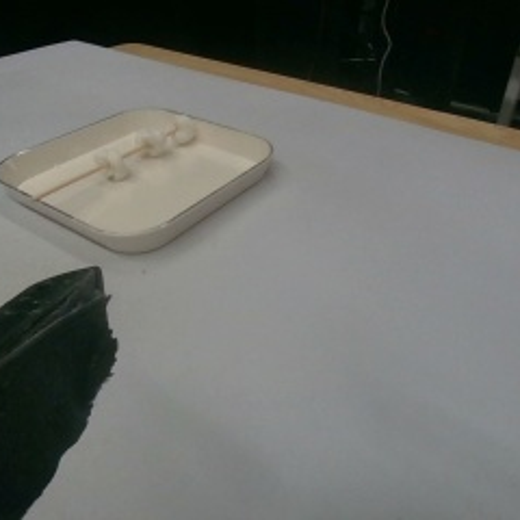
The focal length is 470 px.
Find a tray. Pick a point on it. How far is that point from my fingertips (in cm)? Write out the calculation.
Where the fingertips would meet: pixel (324, 287), depth: about 11.2 cm
Tray: pixel (198, 206), depth: about 28.1 cm
Ahead = object depth - fingertip depth = 28.1 - 11.2 = 16.9 cm
Right of the fingertips: about -6.2 cm
Down from the fingertips: about -3.8 cm
Distance = sqrt(ahead^2 + right^2 + down^2) = sqrt(16.9^2 + (-6.2)^2 + (-3.8)^2) = 18.4 cm
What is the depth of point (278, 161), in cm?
36.4
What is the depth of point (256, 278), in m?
0.255
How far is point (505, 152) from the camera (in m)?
0.383
